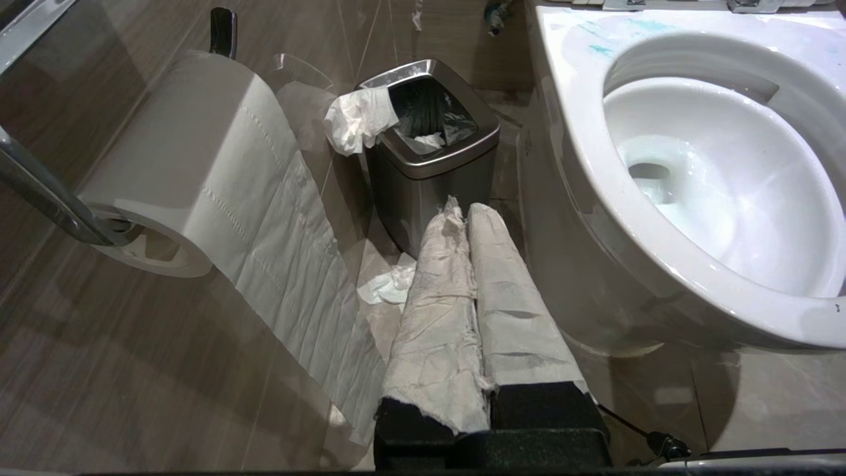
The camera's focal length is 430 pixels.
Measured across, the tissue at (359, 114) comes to 4.2 inches.
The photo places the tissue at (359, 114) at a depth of 26.5 inches.
